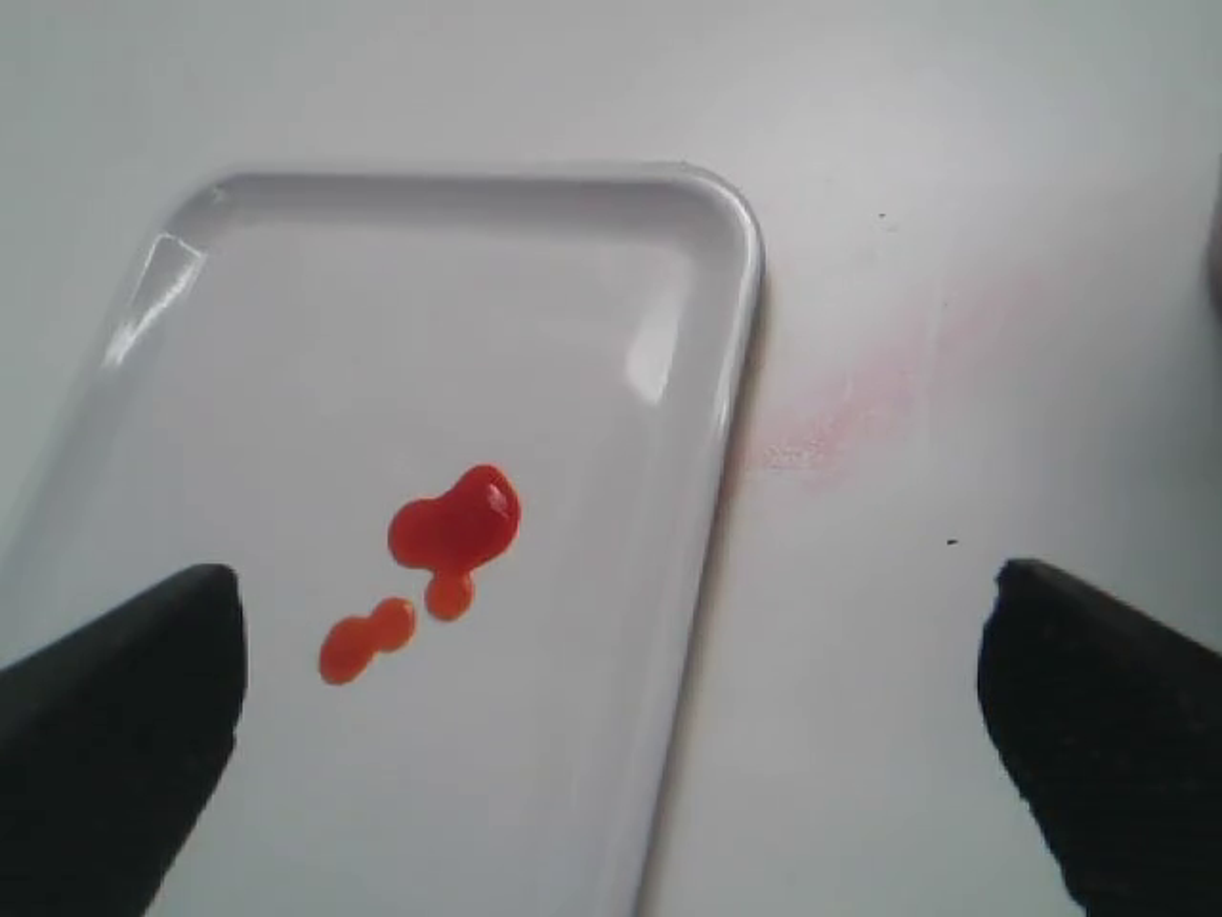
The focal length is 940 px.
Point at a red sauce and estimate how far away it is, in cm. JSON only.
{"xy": [451, 533], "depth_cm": 22.9}
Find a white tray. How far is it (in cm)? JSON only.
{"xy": [329, 342], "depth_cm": 26.5}
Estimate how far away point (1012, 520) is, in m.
0.192
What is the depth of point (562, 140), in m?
0.270
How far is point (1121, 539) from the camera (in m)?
0.185
